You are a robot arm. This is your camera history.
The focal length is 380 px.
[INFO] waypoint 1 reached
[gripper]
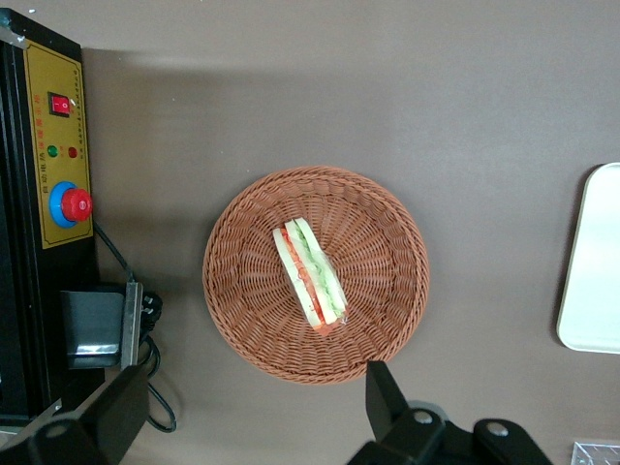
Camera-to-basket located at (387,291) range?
The basket located at (387,291) sits about 528mm away.

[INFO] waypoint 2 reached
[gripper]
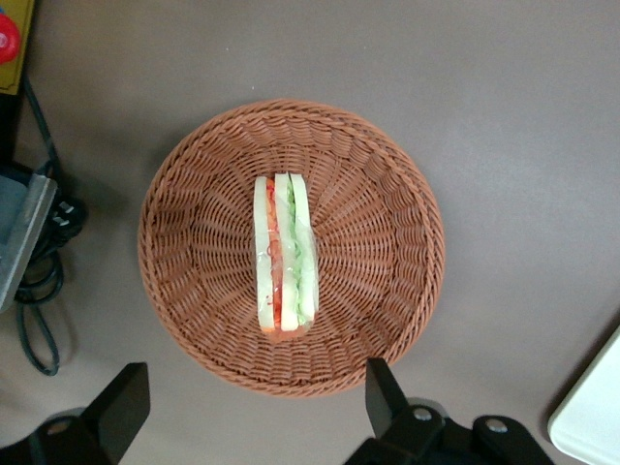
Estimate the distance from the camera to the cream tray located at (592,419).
The depth is 426mm.

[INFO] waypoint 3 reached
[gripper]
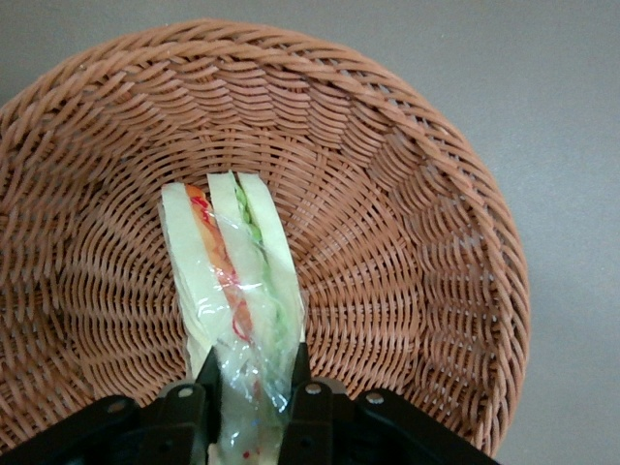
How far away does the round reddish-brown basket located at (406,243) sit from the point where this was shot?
215mm from the camera.

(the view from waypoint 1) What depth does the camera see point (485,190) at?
511mm.

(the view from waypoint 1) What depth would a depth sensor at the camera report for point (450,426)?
Point (450,426) sits about 110mm away.

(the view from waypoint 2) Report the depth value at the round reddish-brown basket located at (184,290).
Roughly 402mm from the viewpoint.

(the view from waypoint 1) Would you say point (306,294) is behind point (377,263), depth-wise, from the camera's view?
No.

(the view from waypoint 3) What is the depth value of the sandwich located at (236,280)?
The camera is 150mm from the sandwich located at (236,280).

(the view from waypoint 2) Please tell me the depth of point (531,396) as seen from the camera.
Point (531,396) sits about 430mm away.

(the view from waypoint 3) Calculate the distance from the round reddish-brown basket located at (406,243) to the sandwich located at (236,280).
Straight line: 107mm.

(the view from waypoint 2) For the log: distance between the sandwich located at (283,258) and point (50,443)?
My estimate is 229mm.

